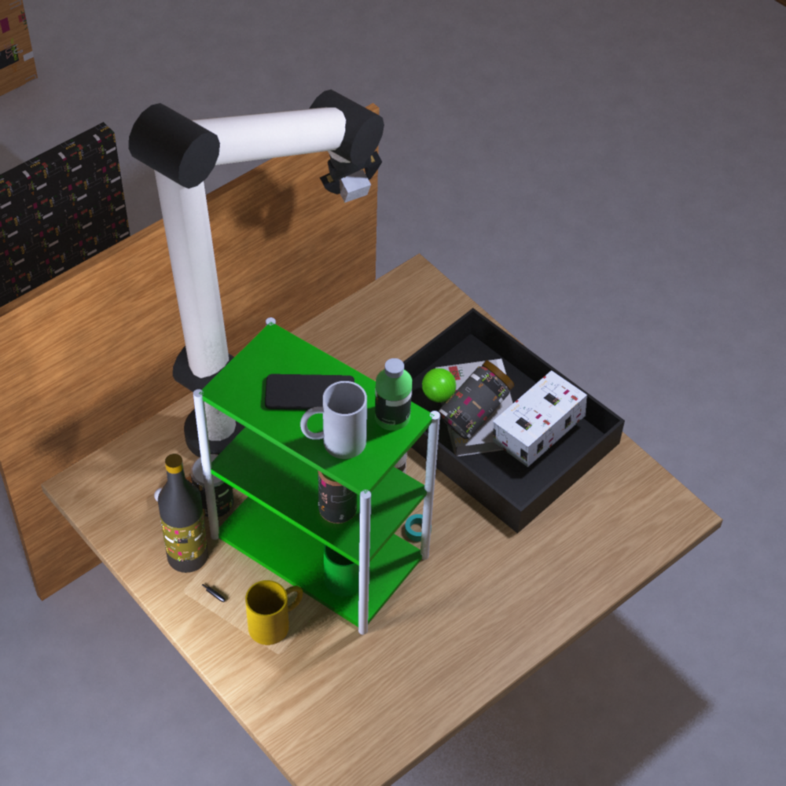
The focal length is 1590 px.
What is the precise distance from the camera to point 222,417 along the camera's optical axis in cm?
300.6

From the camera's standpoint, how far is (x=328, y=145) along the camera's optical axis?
2716mm

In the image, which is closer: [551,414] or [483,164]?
[551,414]

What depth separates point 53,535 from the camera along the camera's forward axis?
136.01 inches

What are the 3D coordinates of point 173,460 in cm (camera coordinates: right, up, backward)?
(-37.3, -11.4, -270.0)

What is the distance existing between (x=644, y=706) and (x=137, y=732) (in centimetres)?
109.7

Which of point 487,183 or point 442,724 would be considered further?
point 487,183

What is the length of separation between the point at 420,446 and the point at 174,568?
1.728ft

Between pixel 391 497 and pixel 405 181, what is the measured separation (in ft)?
6.09

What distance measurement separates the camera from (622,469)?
3079mm

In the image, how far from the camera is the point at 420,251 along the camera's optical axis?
4282mm

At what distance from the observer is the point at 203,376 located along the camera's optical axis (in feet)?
9.51

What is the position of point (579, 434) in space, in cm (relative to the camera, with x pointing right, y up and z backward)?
(36.7, -8.1, -312.5)

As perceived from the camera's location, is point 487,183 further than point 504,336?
Yes

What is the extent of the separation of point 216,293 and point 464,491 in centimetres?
64.3

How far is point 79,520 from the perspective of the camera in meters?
2.98

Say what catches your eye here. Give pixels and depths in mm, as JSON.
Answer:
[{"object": "box", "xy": [539, 418], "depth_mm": 3017}, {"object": "phone", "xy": [299, 390], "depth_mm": 2620}]

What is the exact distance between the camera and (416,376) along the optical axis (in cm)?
320.5
